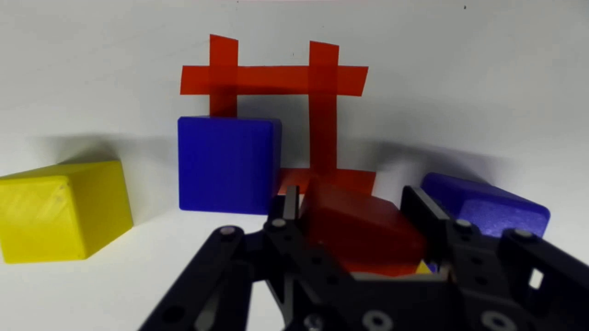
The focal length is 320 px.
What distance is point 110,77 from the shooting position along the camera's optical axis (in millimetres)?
207

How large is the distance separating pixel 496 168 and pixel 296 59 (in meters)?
0.148

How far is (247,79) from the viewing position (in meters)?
0.203

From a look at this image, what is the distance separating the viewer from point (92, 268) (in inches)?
9.15

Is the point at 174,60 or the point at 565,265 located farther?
the point at 174,60

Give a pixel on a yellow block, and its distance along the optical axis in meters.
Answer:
(55, 211), 0.171 meters

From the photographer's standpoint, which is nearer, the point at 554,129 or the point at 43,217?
the point at 43,217

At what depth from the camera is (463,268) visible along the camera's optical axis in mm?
89

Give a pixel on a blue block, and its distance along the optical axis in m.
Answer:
(225,166), 0.162 m

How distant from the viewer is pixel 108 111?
211 millimetres

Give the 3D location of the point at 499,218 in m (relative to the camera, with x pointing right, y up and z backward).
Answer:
(0.106, -0.027, -0.159)

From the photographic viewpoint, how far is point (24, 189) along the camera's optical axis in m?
0.170

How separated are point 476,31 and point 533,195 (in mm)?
112

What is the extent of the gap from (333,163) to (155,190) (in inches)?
4.90

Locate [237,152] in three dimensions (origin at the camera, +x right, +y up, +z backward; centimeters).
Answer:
(-2.7, 0.6, -16.0)

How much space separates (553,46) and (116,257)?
0.320 metres

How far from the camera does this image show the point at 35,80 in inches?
8.27

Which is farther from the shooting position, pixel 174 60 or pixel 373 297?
pixel 174 60

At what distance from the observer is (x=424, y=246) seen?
0.437 feet
